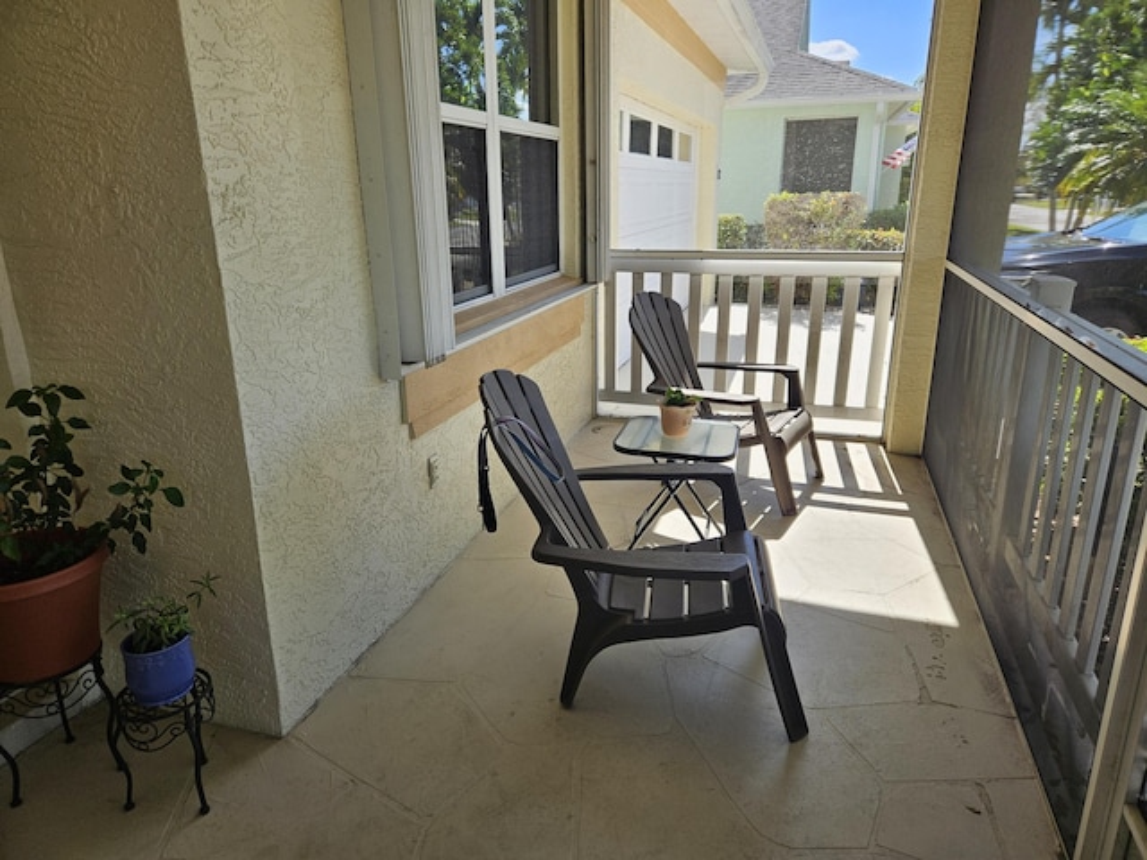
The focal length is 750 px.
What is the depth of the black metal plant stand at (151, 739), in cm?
175.0
